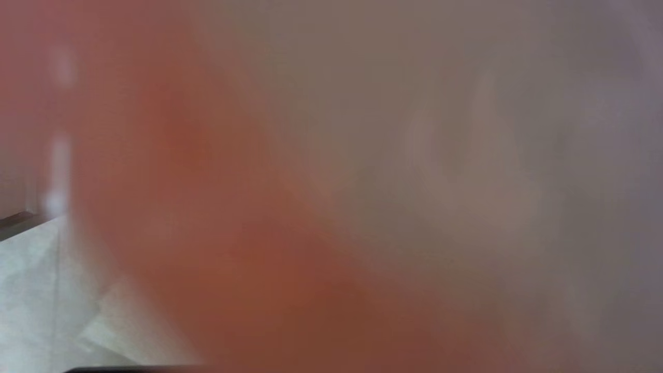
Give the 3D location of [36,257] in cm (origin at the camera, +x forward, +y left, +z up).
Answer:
(47.1, 41.4, -9.4)

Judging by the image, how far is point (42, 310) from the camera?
507mm

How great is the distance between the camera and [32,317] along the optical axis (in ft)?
1.696

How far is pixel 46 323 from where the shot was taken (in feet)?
1.692

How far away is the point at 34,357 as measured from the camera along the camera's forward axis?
1.806ft

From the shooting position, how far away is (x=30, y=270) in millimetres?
482

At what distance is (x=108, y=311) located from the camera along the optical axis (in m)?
0.481

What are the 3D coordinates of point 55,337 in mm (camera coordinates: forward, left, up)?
(523, 430, -229)

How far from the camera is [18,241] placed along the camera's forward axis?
0.467 m

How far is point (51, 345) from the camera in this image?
0.532 m

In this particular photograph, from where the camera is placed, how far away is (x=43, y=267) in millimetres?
475
